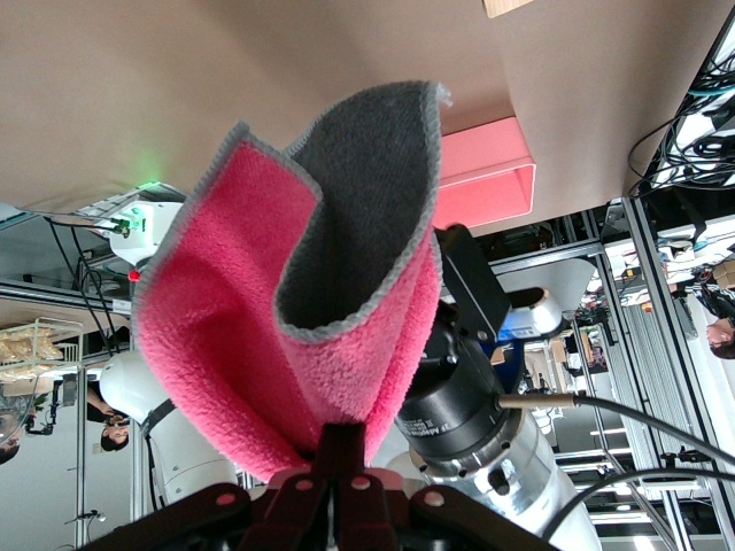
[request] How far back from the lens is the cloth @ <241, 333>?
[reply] The camera sees the cloth @ <241, 333> at a depth of 175mm.
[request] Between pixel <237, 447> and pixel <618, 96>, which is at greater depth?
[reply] Seen from the camera, of pixel <237, 447> and pixel <618, 96> the further one is pixel <618, 96>.
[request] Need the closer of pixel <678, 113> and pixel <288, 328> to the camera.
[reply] Of pixel <678, 113> and pixel <288, 328>, nearest the camera position is pixel <288, 328>.
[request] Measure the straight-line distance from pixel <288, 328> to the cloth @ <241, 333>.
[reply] The cloth @ <241, 333> lies at a distance from pixel <288, 328> of about 42mm.
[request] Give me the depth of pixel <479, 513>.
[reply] The depth of pixel <479, 513> is 103mm.
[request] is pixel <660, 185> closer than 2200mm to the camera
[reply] Yes
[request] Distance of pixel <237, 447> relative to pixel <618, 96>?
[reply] Measured in 3D, the distance from pixel <618, 96> to pixel <237, 447> is 868mm.
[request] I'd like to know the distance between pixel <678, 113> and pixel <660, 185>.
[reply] From pixel <678, 113> to pixel <660, 185> it is 379mm.
